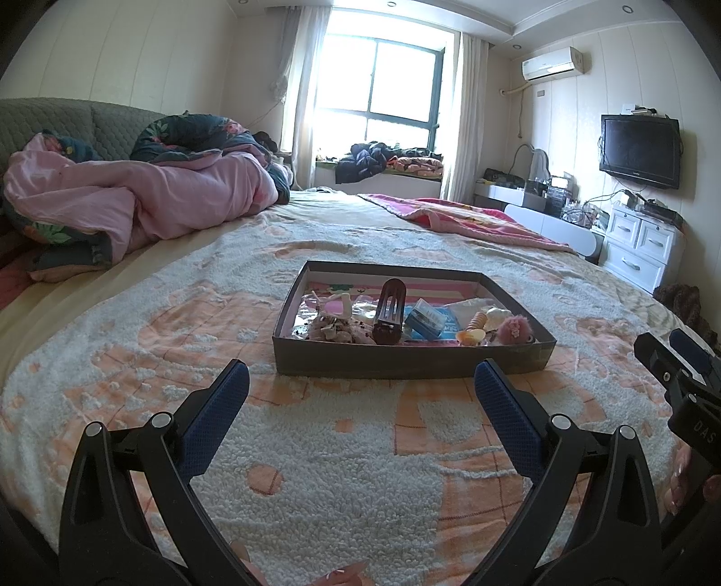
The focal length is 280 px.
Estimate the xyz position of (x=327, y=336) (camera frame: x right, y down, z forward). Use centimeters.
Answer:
(-3.0, 4.7, 26.3)

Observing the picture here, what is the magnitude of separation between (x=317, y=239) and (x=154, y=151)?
78.4cm

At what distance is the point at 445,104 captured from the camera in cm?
278.6

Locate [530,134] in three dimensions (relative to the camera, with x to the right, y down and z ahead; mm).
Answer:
(1913, -1708, 2323)

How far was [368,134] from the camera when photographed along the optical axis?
10.093ft

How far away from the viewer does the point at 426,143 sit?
3241 mm

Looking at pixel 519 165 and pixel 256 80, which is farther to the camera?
pixel 519 165

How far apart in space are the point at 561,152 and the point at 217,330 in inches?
117.18

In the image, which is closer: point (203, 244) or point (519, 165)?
point (203, 244)

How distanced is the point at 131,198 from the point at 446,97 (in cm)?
346.8

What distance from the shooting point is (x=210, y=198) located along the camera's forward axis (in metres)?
0.663

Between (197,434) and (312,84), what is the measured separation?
297.3 centimetres

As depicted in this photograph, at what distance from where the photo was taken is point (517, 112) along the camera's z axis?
2.430 m

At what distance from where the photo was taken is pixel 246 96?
224.9 centimetres

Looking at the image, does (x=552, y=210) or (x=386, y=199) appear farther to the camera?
(x=552, y=210)

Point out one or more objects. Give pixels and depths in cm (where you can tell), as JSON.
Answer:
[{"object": "shallow grey cardboard tray", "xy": [406, 363], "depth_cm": 24.1}, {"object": "fluffy pink pom-pom charm", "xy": [516, 330], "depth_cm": 25.4}, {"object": "yellow-orange coiled hair tie", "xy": [474, 329]}, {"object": "small clear blue-tinted box", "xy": [426, 319]}]

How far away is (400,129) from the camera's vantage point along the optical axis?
3130 mm

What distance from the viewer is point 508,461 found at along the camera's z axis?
0.156 meters
